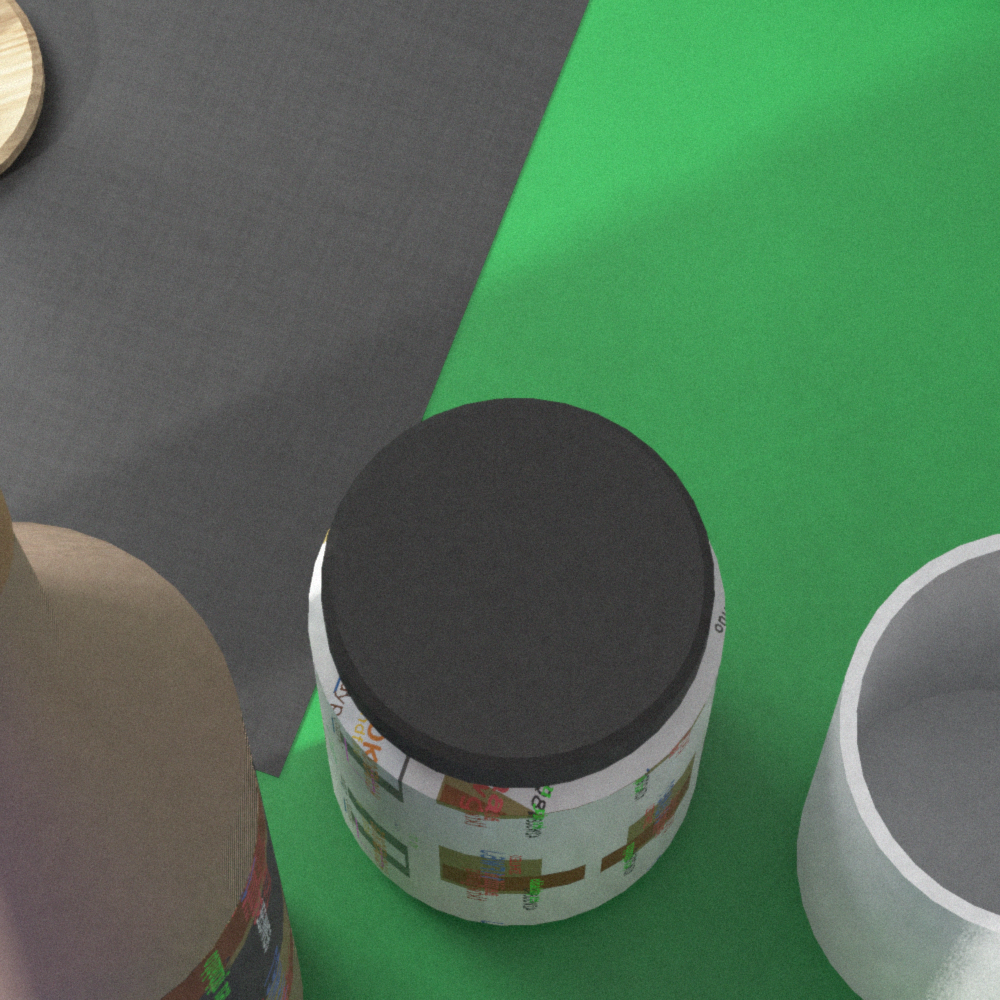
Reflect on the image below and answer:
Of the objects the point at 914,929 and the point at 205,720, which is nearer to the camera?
the point at 205,720

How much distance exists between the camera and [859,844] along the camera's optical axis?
652 millimetres

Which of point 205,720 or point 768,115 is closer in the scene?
point 205,720

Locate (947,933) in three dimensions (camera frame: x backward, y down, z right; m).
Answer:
(-0.648, 0.078, 0.080)

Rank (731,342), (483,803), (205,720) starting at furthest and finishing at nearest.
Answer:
(731,342), (483,803), (205,720)

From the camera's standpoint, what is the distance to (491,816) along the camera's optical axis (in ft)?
2.117

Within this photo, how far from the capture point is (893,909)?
2.160 feet

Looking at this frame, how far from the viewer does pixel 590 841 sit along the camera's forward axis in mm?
672

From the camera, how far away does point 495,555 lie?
639mm

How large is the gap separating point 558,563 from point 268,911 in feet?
0.262

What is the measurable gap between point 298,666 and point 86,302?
0.095m

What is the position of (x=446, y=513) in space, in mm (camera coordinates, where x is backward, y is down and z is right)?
(-641, 2, -10)

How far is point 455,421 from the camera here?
0.647m

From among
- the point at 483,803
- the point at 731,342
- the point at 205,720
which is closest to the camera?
the point at 205,720

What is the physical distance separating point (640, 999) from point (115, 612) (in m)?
0.233

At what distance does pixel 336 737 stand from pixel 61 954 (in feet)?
0.465

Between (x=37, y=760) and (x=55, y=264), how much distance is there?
0.958 feet

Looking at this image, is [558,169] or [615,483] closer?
[615,483]

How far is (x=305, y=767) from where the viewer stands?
2.436ft

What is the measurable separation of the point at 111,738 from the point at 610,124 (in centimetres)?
31.1

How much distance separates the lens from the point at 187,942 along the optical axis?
1.836ft

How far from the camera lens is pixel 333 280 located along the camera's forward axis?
30.66 inches

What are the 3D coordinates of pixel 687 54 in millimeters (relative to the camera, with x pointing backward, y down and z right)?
(-798, -99, 41)
